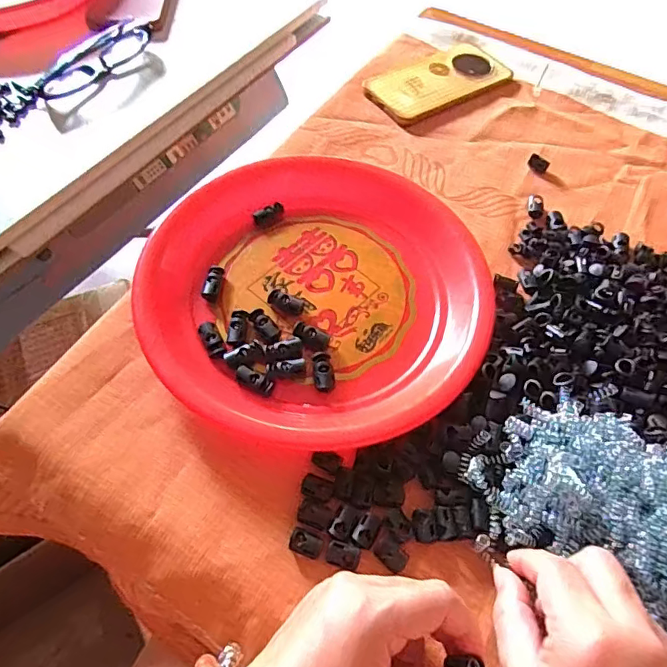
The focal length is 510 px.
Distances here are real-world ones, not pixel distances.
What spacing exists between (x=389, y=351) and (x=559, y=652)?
0.210 m

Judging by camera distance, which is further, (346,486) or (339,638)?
(346,486)

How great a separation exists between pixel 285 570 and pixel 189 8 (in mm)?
579

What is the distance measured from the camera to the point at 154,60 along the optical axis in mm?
513

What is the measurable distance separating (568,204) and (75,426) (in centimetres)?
44.8

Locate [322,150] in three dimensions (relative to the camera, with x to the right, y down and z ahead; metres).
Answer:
(-0.011, -0.176, 0.490)

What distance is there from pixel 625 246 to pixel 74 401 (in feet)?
1.487

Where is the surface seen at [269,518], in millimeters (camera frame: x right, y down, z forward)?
(-39, 114, 313)

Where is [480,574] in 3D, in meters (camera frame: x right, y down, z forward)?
(0.088, 0.144, 0.304)

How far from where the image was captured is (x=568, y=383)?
1.108 feet

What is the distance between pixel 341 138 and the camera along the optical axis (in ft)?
1.650

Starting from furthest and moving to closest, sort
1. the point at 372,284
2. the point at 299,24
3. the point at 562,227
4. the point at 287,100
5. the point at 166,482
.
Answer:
the point at 287,100, the point at 299,24, the point at 562,227, the point at 372,284, the point at 166,482

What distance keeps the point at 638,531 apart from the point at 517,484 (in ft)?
0.213

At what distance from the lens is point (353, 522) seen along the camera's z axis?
0.310 meters

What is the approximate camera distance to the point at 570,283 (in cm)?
39.7

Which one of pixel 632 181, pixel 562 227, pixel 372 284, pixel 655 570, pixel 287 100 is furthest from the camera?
pixel 287 100

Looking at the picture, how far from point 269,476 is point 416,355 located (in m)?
0.137

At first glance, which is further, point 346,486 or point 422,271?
point 422,271

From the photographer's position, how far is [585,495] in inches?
11.45

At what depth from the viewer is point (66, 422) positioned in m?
0.337

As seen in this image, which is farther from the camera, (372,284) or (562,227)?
(562,227)

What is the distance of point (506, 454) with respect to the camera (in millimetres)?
323

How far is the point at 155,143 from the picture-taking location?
18.70 inches
